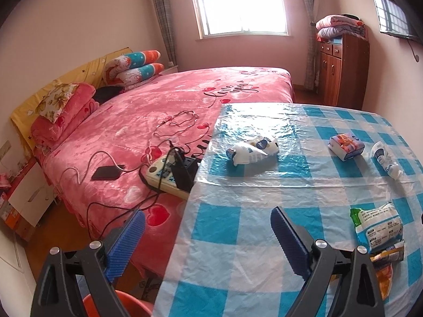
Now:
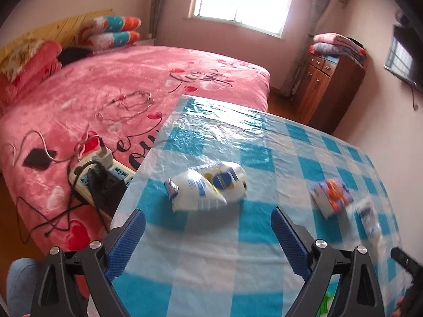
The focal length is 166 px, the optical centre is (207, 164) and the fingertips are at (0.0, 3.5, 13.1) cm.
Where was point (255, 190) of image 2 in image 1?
[285, 149]
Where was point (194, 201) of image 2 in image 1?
[247, 156]
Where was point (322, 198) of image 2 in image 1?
[336, 147]
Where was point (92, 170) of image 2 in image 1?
[167, 164]
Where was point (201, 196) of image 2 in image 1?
[250, 152]
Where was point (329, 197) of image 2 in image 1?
[340, 144]
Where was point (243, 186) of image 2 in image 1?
[275, 145]
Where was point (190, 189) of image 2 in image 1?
[243, 150]
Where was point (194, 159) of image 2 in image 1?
[242, 139]
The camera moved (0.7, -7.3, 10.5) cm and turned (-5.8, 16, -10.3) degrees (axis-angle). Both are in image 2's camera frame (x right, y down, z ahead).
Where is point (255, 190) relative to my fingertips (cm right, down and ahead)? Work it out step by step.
Same point in image 1: (285, 149)
Lens distortion: small
Corrected for the turn = (285, 149) rotated by (5.8, -16, 10.3) degrees = (237, 143)
Disparity in y = 143 - 190 = -47 px
Pixels from centre = 143 - 164 = -21 px
Depth = (focal length * move down - pixels from centre * move ahead) / disparity = (166 * (-7.3) - (-21) * 10.5) / (-47) = (-1211.8 - (-220.5)) / (-47) = -991.3 / (-47) = 21.1 cm
Right of the camera ≈ 6.3 cm
Down from the camera ≈ 3.5 cm
Offset = (right, down, depth) - fingertips = (6.3, 3.5, 21.1) - (0.0, 3.5, 13.1) = (6.3, 0.0, 8.0) cm
Is that point where the fingertips would close? no
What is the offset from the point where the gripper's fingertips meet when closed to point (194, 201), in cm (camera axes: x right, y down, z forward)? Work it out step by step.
Same point in image 1: (247, 156)
Lens distortion: small
Corrected for the turn = (247, 156) rotated by (5.8, -16, 10.3) degrees = (202, 143)
Disparity in y = 143 - 201 = -58 px
Pixels from centre = 143 - 164 = -21 px
Depth = (focal length * move down - pixels from centre * move ahead) / disparity = (166 * (-7.3) - (-21) * 10.5) / (-58) = (-1211.8 - (-220.5)) / (-58) = -991.3 / (-58) = 17.1 cm
Right of the camera = (x - centre x) * depth / focal length = (194 - 207) * 17.1 / 166 = -1.3 cm
Down from the camera = (y - centre y) * depth / focal length = (201 - 164) * 17.1 / 166 = 3.8 cm
Offset = (right, down, depth) - fingertips = (-1.3, 3.8, 17.1) - (0.0, 3.5, 13.1) = (-1.3, 0.3, 4.0) cm
Is that point where the fingertips would close? no
